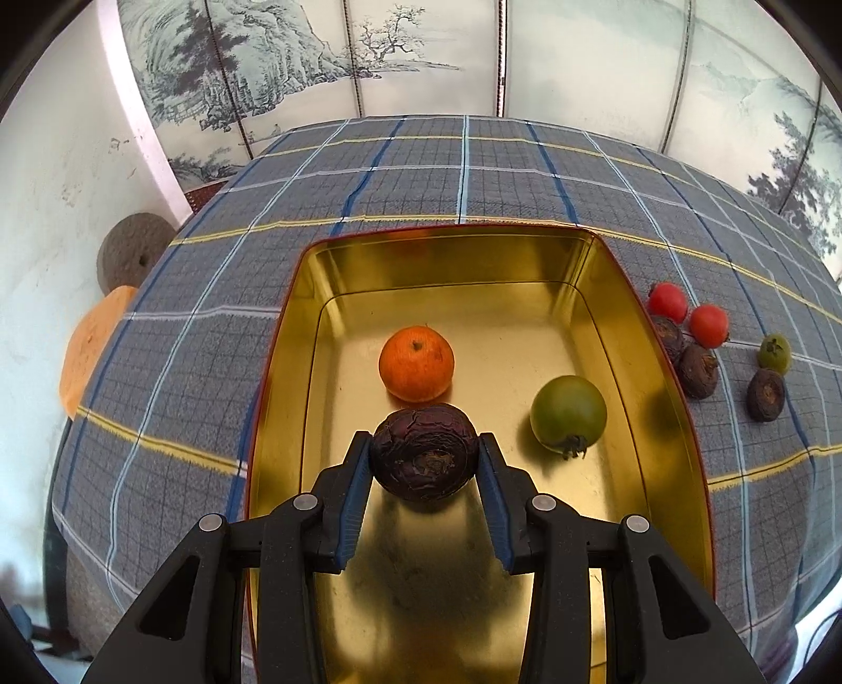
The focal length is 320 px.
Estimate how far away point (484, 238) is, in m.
0.17
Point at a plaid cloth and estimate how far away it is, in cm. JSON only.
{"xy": [153, 454], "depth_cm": 15.2}
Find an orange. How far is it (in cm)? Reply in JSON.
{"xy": [416, 359], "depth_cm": 14.8}
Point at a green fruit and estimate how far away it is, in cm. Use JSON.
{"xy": [568, 414], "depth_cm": 12.6}
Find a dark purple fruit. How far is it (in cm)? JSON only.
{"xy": [425, 452], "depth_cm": 10.3}
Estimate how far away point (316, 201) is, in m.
0.28
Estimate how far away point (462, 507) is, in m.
0.14
